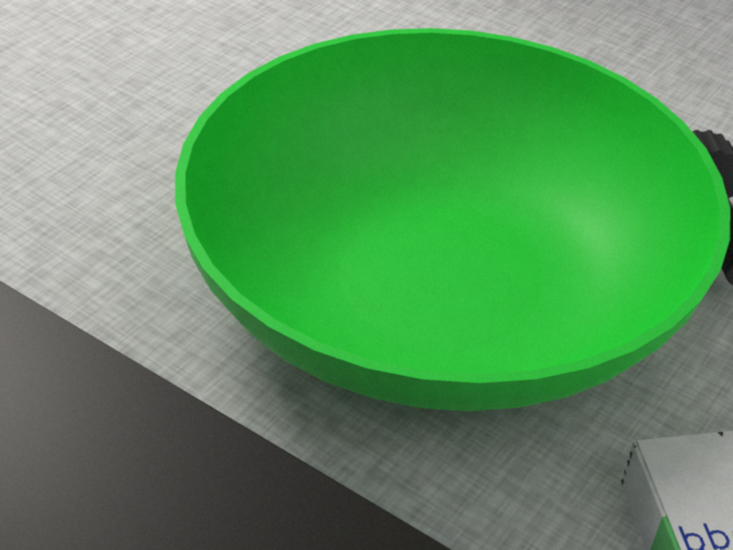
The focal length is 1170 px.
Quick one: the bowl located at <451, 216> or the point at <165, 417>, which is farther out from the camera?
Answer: the bowl located at <451, 216>
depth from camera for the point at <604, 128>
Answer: 39.4 cm
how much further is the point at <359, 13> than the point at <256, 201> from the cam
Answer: 11.7 cm
